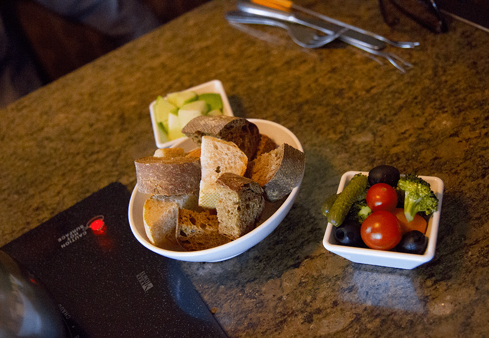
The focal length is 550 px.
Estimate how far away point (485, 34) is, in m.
0.586
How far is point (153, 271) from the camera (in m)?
0.472
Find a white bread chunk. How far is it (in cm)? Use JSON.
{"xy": [216, 166], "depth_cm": 44.9}
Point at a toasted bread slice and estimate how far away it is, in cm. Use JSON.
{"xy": [225, 131], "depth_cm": 47.7}
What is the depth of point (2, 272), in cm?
39.6
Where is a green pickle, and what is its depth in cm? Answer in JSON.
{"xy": [346, 199], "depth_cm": 42.0}
